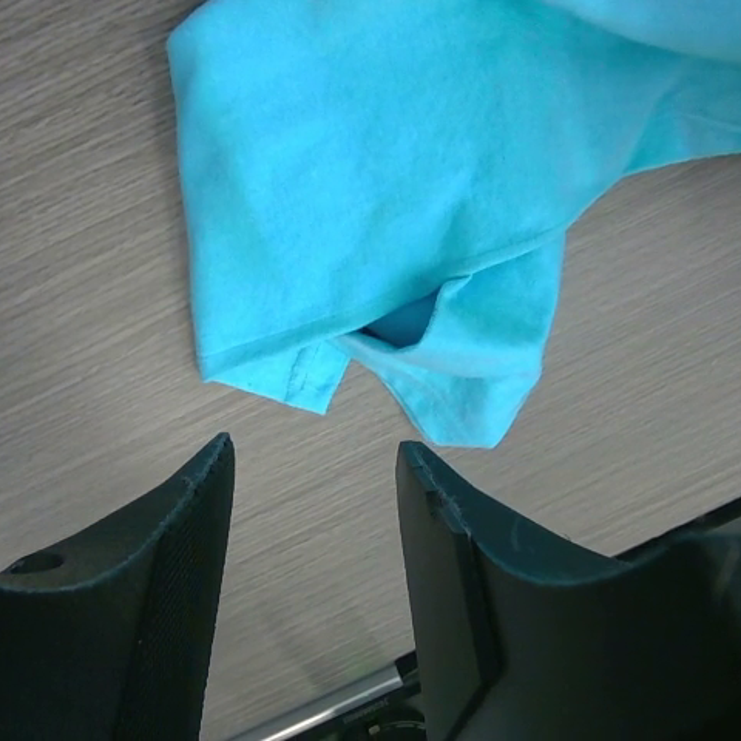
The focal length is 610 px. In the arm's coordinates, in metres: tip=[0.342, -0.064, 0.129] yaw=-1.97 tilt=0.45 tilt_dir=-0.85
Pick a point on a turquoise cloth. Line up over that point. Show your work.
Turquoise cloth: at (391, 158)
Spot straight below the gripper: (270, 311)
Gap right in the picture ≈ 0.044 m
Gap up in the picture ≈ 0.055 m
Picture right, in the arm's axes = (cos(yaw), sin(yaw)) = (cos(-1.97), sin(-1.97)) = (-0.389, -0.921)
Picture up, in the arm's axes = (-sin(yaw), cos(yaw)) = (0.921, -0.389)
Move = gap right × picture right + gap up × picture up = 0.044 × (-0.389, -0.921) + 0.055 × (0.921, -0.389) = (0.034, -0.062) m
Target = tip + move = (0.342, -0.064) + (0.034, -0.062) = (0.376, -0.126) m
Length of the move = √(0.034² + (-0.062)²) = 0.071 m
Lined up before moving (within 0.02 m)? 0.071 ≥ 0.02, so no
